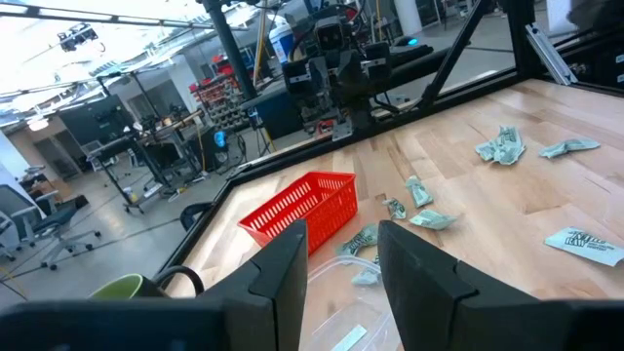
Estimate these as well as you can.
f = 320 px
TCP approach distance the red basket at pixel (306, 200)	29.3cm
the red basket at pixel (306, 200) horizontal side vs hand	left
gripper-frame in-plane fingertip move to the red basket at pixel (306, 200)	2.2cm to the left / 11.7cm down
